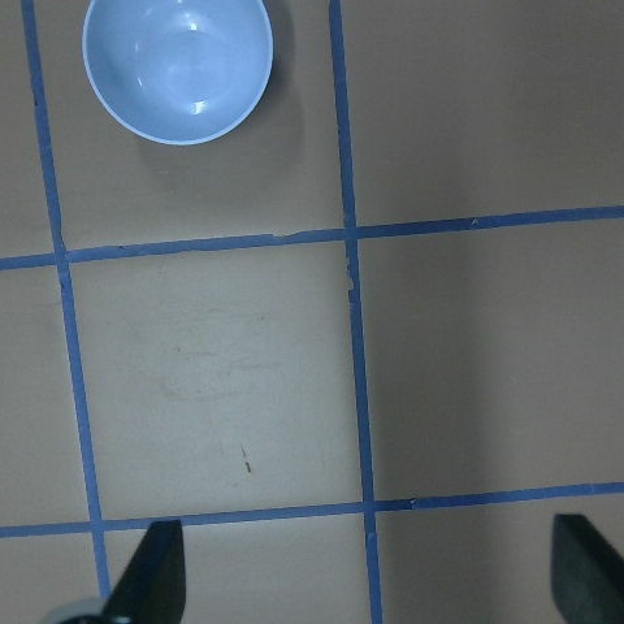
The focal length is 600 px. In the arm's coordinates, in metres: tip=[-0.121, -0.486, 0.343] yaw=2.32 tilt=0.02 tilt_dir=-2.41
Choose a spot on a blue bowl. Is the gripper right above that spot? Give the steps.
Blue bowl: pixel (178, 68)
Where the gripper would land: (334, 344)
Gap right in the image ≈ -0.118 m
Gap up in the image ≈ 0.224 m
Image right, in the arm's axes = (cos(yaw), sin(yaw)) = (cos(2.32), sin(2.32)) = (-0.681, 0.732)
Image up, in the arm's axes = (-sin(yaw), cos(yaw)) = (-0.732, -0.681)
Move = gap right × image right + gap up × image up = -0.118 × (-0.681, 0.732) + 0.224 × (-0.732, -0.681) = (-0.084, -0.239) m
Target = tip + move = (-0.121, -0.486) + (-0.084, -0.239) = (-0.205, -0.725) m
Distance to move = √((-0.084)² + (-0.239)²) = 0.253 m
Lined up (within 0.02 m)? 0.253 ≥ 0.02, so no
